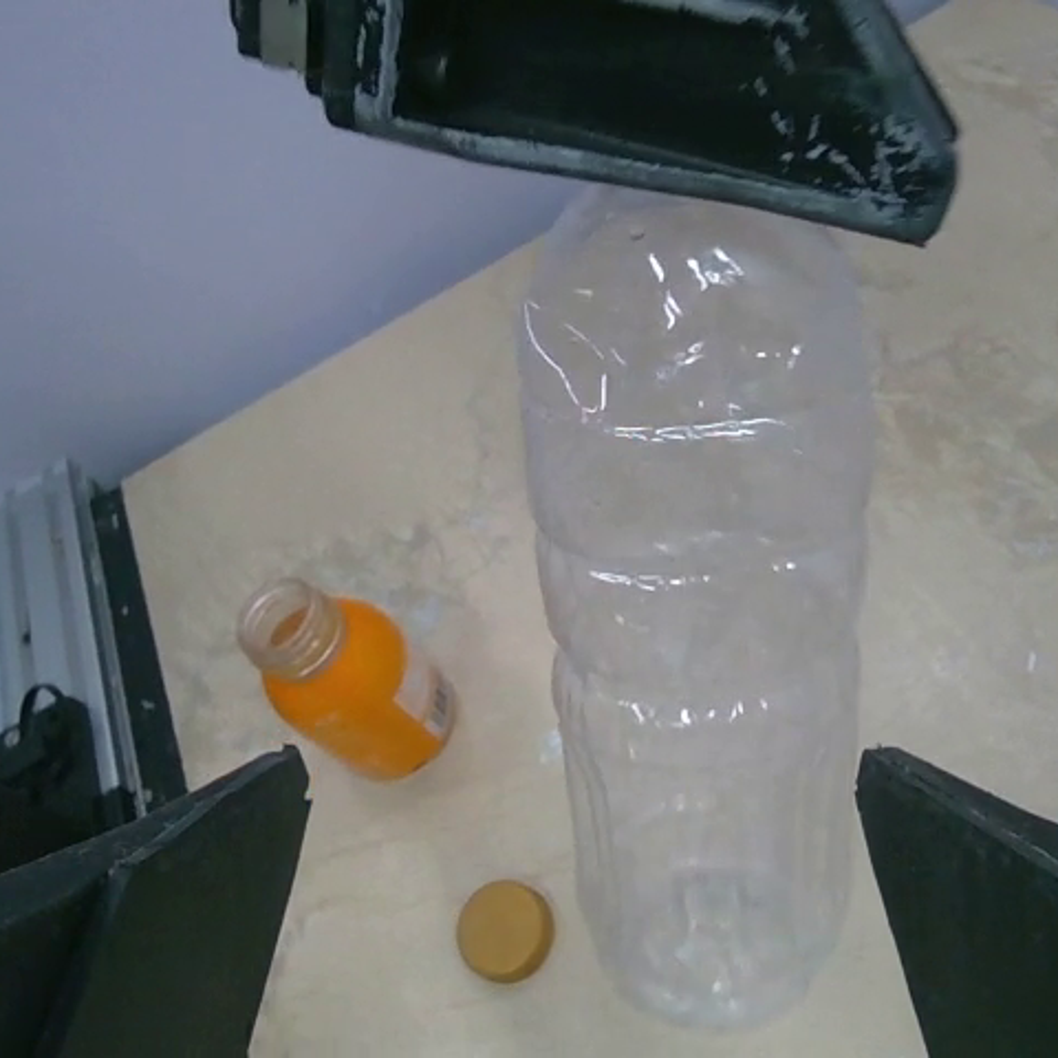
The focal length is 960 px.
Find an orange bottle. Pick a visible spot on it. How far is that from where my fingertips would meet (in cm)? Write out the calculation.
Where the fingertips would meet: pixel (581, 776), depth ~ 14.6 cm
Orange bottle: pixel (355, 688), depth ~ 40.4 cm
Forward = object depth - fingertip depth = 40.4 - 14.6 = 25.8 cm
Right of the fingertips ~ -9.9 cm
Down from the fingertips ~ 2.7 cm
Total distance = sqrt(forward**2 + right**2 + down**2) = sqrt(25.8**2 + (-9.9)**2 + 2.7**2) = 27.8 cm
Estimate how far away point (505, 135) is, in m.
0.133
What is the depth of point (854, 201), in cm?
13.6
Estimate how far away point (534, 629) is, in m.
0.488
